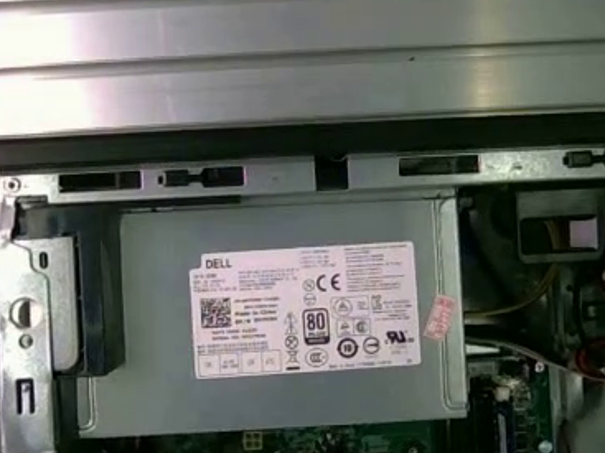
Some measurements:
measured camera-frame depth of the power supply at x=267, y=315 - 22.2 centimetres
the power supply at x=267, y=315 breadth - 10.5 centimetres
